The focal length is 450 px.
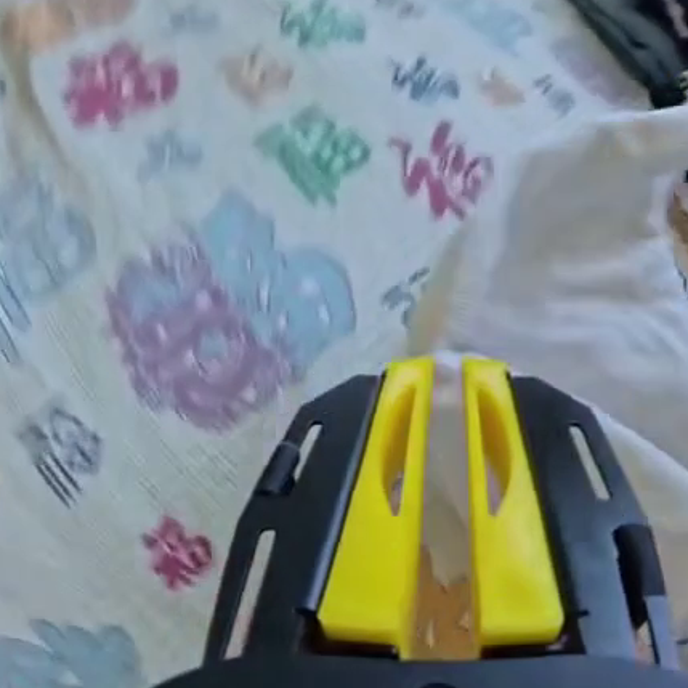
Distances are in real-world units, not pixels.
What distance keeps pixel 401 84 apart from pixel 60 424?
0.49m

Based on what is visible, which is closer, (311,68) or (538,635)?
(538,635)

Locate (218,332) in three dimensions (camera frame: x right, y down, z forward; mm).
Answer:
(-102, -9, 363)

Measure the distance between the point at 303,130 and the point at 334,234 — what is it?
12.8 centimetres

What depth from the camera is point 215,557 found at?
0.31m

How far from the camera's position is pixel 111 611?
0.943 ft

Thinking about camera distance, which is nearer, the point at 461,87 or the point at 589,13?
the point at 461,87

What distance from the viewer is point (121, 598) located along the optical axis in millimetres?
292

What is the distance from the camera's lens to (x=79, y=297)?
0.35m

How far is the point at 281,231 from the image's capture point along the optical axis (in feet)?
1.30

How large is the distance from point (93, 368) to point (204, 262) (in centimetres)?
12.5

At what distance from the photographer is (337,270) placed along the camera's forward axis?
0.39m

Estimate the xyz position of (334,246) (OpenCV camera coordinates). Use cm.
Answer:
(-1.0, -8.7, 40.0)

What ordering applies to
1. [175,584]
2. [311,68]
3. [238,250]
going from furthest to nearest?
1. [311,68]
2. [238,250]
3. [175,584]

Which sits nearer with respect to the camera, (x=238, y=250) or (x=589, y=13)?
(x=238, y=250)

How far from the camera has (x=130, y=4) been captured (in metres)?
0.47

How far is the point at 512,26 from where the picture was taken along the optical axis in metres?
0.58

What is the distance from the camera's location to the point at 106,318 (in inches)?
13.81

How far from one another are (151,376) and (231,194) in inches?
6.88

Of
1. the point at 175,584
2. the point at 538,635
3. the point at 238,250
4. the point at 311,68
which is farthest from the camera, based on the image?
the point at 311,68

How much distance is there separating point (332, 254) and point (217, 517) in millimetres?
236

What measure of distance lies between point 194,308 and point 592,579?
35.3cm

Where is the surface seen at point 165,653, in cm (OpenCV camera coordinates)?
(-14.7, 22.6, 28.5)
